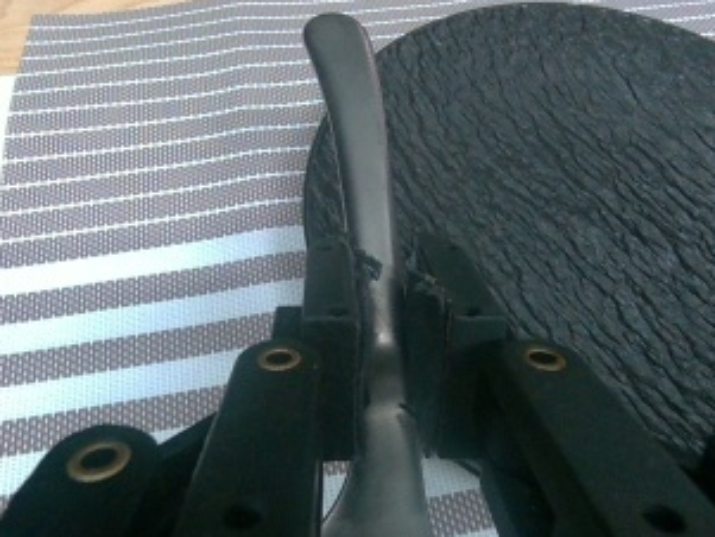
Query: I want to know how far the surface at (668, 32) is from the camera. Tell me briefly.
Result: Around 22 centimeters.
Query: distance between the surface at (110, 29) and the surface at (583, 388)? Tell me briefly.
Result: Looks like 27 centimeters.
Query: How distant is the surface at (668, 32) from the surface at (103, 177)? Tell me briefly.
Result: Looks like 24 centimeters.
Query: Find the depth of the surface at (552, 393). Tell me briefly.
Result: Depth: 7 centimeters.
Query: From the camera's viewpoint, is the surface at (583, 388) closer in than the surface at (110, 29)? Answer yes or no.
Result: yes
